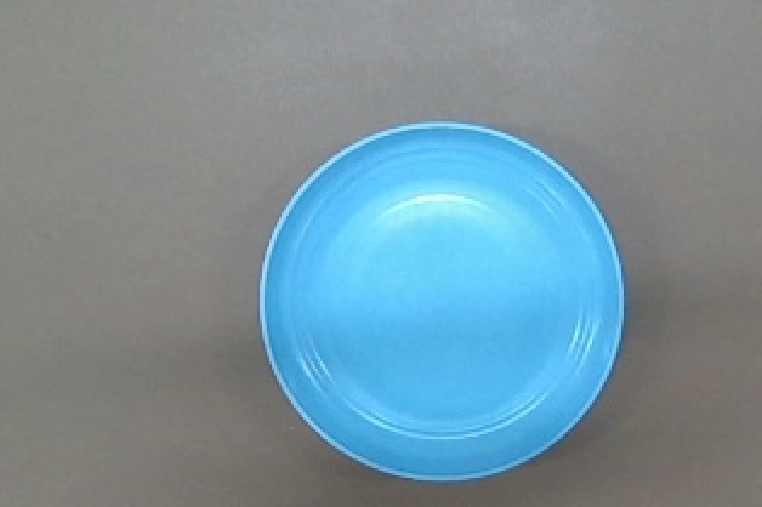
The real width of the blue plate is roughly 19.7 centimeters.
